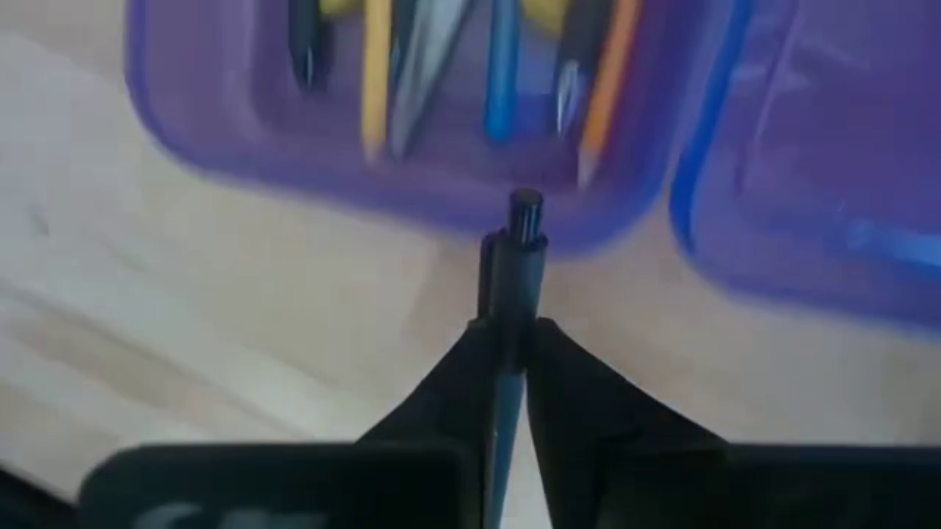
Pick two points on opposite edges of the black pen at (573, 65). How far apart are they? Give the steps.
True size ≈ 1.1 cm
Edge pixels: (558, 62), (596, 70)
Apparent size = √((596 - 558)² + (70 - 62)²) = 39 px
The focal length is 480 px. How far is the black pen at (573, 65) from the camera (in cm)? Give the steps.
Depth = focal length · true size / apparent size = 480 · 1.1 / 39 = 13.5 cm
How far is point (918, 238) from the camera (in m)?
0.14
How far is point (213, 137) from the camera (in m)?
0.16
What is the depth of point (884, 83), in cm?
13.0
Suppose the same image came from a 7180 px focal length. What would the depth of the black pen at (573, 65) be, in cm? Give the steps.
Depth = focal length · true size / apparent size = 7180 · 1.1 / 39 = 202.5 cm
